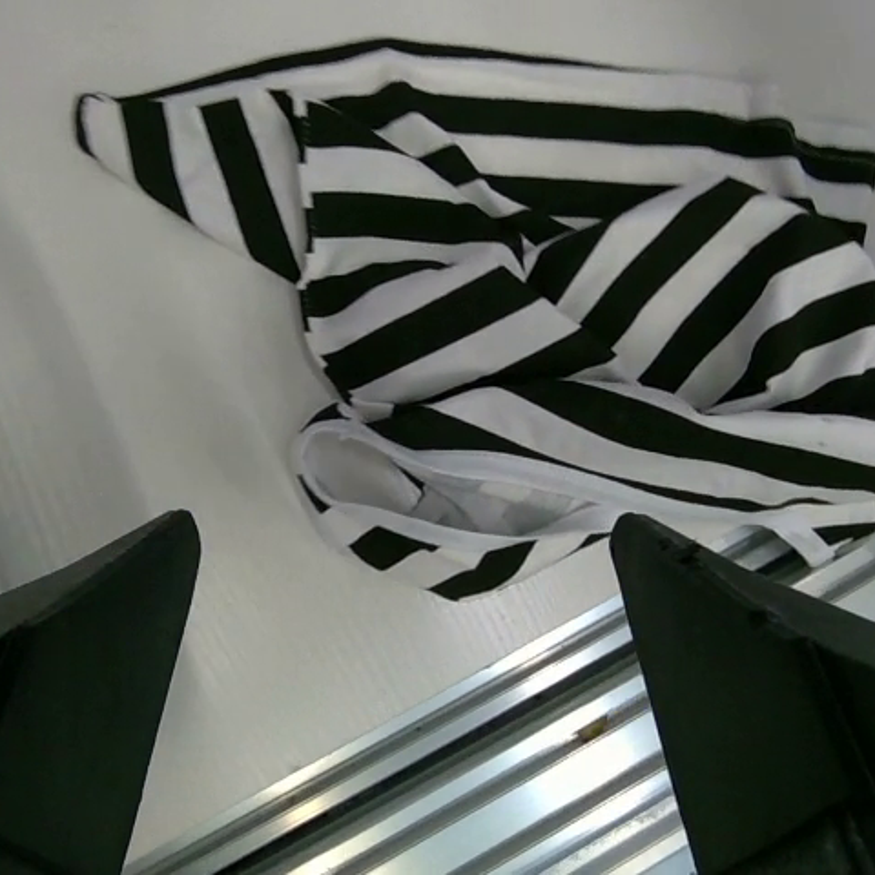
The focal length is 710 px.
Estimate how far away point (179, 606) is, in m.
0.141
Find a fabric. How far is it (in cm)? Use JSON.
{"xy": [593, 296], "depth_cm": 31.2}
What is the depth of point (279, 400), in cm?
33.4
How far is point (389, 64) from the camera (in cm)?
34.4
